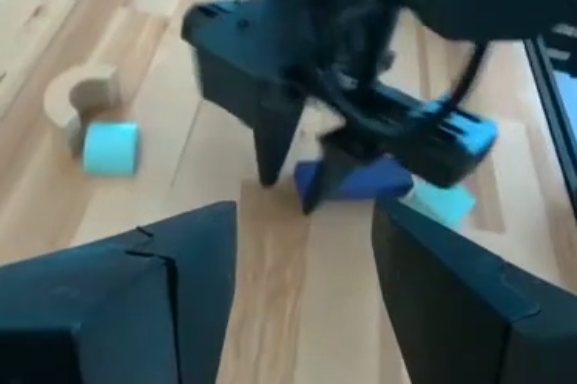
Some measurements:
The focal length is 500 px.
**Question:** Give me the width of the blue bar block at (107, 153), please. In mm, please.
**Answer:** Around 32 millimeters, I'd say.

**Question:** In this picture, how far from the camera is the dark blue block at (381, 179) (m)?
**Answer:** Looks like 0.320 meters.

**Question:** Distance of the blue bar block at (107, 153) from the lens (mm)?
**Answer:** Roughly 307 millimeters.

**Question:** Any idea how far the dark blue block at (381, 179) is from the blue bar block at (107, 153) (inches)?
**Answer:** Estimated: 6.8 inches.

